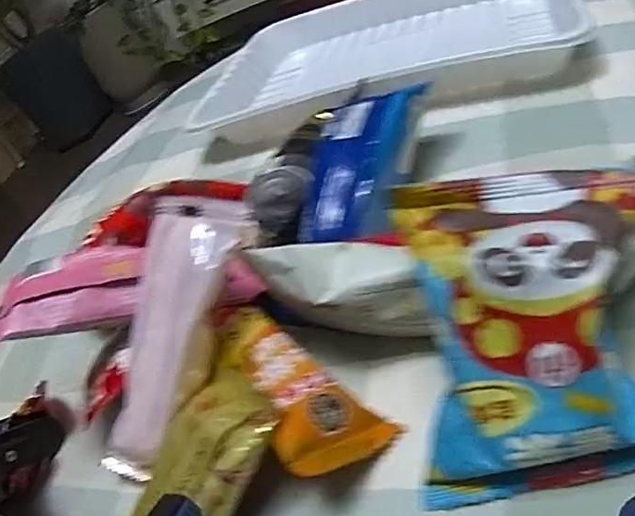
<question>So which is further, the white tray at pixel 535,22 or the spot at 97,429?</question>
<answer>The white tray at pixel 535,22 lies farther out.</answer>
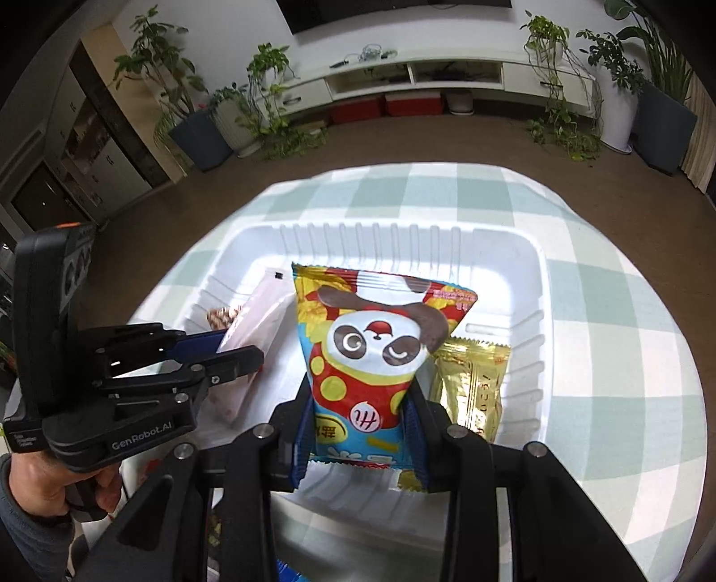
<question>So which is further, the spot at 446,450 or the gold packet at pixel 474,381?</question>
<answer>The gold packet at pixel 474,381 lies farther out.</answer>
